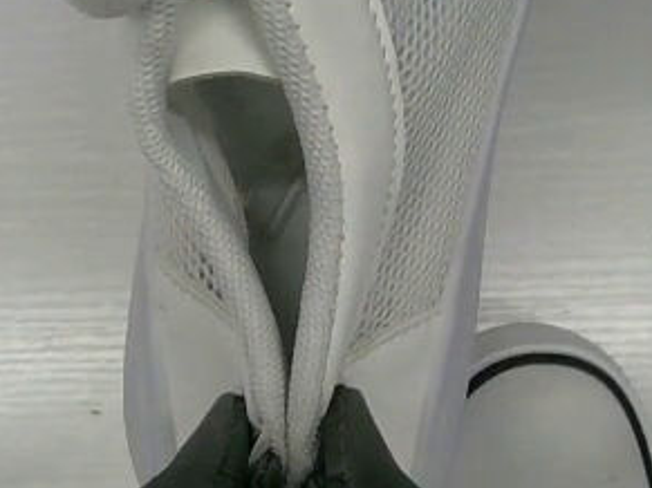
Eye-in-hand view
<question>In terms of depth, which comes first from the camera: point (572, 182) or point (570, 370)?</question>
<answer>point (570, 370)</answer>
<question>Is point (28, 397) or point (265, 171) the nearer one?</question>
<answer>point (265, 171)</answer>
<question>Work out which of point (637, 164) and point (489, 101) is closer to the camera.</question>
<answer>point (489, 101)</answer>
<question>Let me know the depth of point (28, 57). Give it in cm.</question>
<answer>28.1</answer>
